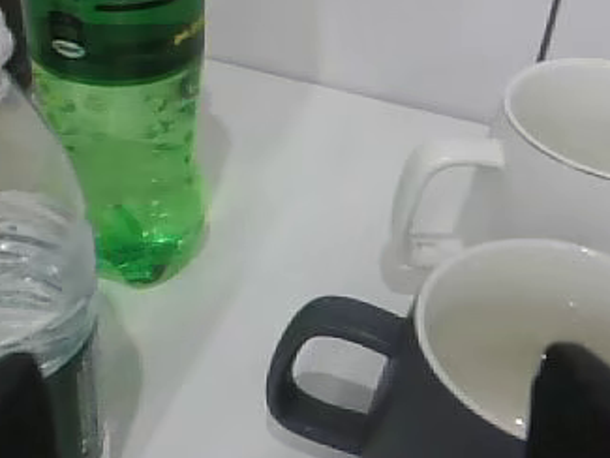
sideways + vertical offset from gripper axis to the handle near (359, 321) Right 0.020 m, down 0.057 m.
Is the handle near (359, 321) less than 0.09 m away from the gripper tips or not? No.
